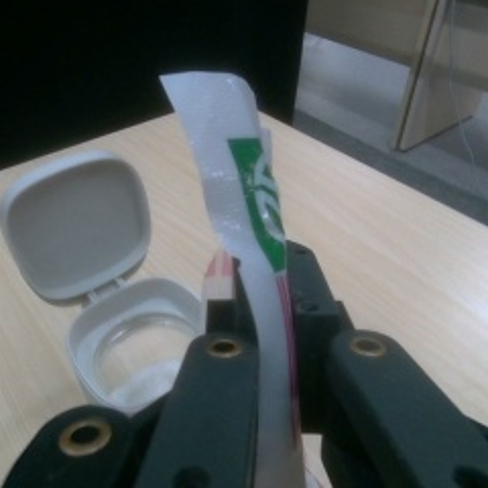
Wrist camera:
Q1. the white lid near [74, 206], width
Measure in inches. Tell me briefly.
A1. The width of the white lid near [74, 206] is 2.9 in.

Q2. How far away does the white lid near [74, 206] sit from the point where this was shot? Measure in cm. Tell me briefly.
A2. The white lid near [74, 206] sits 22.2 cm from the camera.

